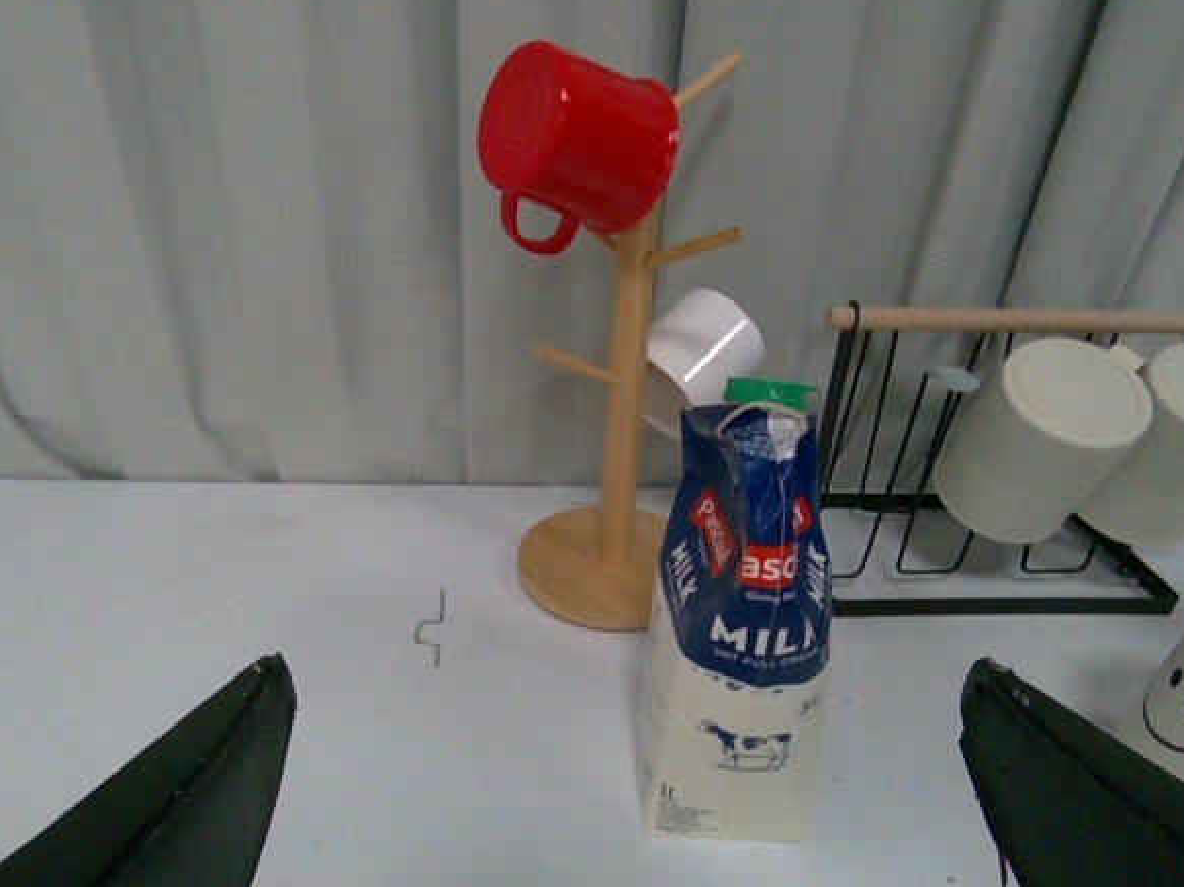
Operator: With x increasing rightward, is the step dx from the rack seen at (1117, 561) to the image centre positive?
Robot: no
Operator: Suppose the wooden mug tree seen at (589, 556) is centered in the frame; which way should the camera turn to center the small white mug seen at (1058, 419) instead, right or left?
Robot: right
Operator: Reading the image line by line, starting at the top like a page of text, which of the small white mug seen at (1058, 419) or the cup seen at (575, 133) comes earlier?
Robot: the cup
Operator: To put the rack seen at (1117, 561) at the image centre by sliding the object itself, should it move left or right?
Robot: left
